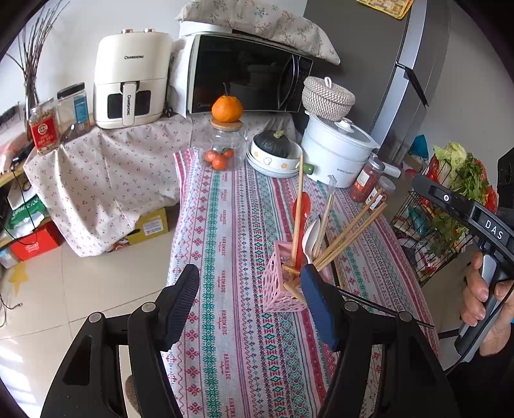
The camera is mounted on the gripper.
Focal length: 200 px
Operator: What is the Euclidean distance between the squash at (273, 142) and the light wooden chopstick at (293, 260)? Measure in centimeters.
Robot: Approx. 35 centimeters.
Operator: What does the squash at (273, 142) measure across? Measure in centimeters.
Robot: Approx. 10 centimeters.
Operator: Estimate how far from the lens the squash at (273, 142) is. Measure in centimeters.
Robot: Approx. 50 centimeters.
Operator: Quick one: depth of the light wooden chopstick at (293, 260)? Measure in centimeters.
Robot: Approx. 25 centimeters.
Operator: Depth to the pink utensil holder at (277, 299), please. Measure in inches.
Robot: Approx. 10 inches.
